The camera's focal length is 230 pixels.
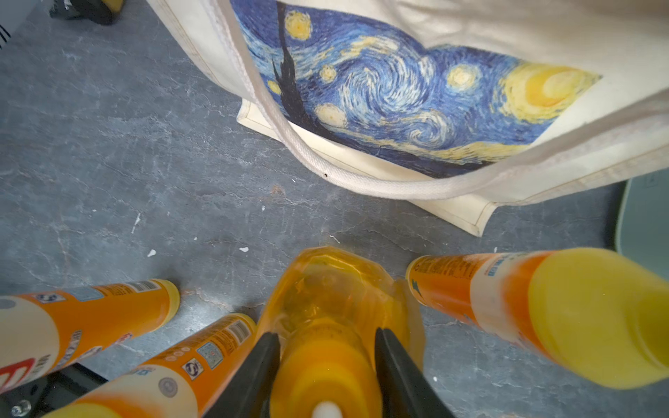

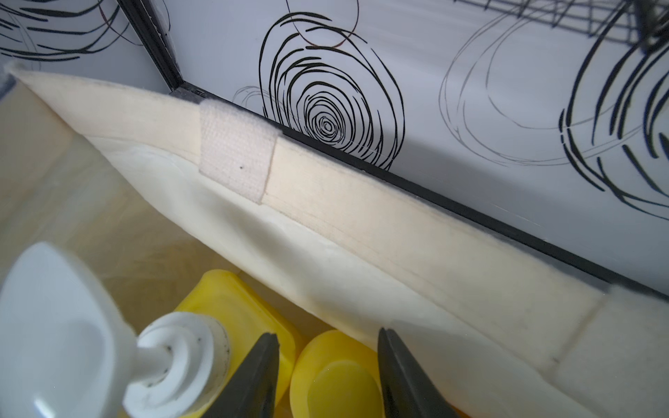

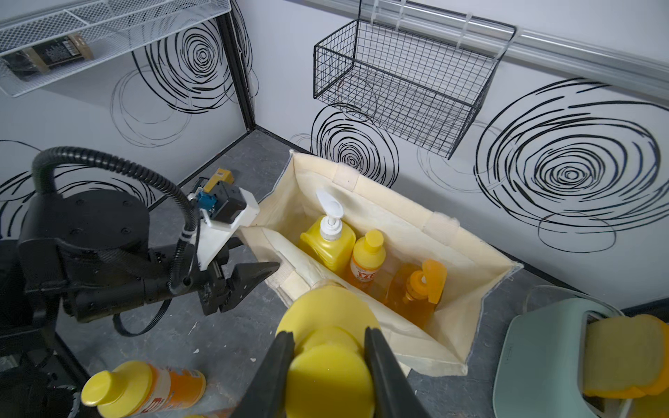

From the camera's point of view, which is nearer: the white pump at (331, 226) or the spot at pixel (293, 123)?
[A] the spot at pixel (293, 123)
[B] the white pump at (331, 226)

[B]

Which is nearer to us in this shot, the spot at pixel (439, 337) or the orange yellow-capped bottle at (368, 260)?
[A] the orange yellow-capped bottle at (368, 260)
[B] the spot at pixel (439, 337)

[B]

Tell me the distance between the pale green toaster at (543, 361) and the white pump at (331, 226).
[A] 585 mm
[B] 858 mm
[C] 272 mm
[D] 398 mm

[D]

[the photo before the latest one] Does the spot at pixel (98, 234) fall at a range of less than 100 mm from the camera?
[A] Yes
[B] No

[B]

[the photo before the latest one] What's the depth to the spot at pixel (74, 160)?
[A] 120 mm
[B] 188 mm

[A]

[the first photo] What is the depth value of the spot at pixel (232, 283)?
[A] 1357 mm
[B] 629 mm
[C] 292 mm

[C]

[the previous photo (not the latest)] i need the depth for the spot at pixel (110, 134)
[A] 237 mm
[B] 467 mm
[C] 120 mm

[C]

